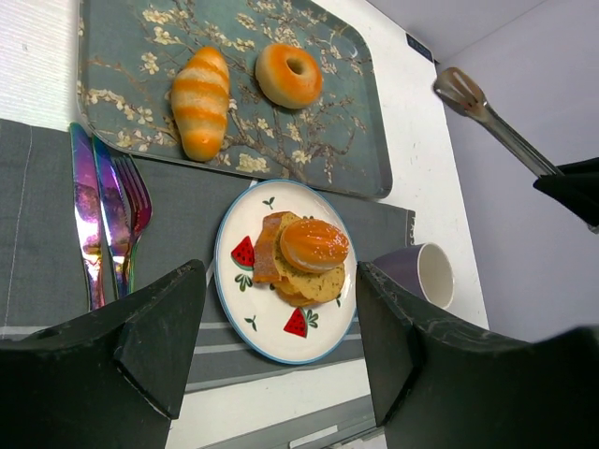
Euclidean point (85,84)–the bagel at (288,74): 22 cm
dist point (84,209) to point (548,19): 93 cm
pixel of the bun: (315,243)
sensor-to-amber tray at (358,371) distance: no amber tray in this image
